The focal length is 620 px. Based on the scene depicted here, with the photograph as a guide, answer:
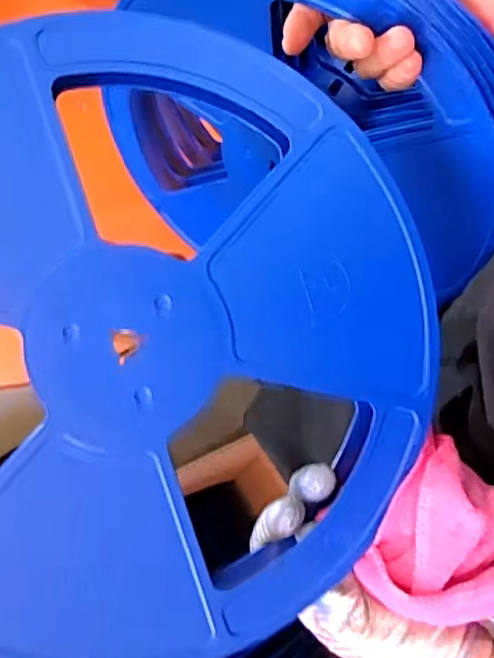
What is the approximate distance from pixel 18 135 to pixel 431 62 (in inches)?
9.15

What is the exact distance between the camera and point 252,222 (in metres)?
0.326

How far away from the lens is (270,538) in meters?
0.342

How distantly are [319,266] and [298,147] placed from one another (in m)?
0.063

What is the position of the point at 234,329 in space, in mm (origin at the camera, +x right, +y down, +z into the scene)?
(-7, 0, 323)

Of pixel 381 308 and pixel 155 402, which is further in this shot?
pixel 381 308

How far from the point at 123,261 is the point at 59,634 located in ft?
0.615

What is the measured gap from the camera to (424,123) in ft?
1.338

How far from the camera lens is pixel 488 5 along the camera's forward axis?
0.355 meters

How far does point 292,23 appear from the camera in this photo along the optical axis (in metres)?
0.368

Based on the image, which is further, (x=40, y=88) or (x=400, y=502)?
(x=400, y=502)

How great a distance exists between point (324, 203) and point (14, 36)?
176 mm

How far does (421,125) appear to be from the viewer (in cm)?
40.9

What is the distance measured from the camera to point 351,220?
34.1 centimetres

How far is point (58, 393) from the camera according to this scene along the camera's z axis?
11.80 inches

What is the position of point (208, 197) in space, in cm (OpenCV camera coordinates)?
(-3.6, -11.7, 55.4)

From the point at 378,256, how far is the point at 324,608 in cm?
19.2

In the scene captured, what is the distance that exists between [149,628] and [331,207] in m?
0.237

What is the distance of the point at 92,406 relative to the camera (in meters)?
0.304

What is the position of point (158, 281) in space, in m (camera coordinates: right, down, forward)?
(-0.046, -0.024, 0.315)
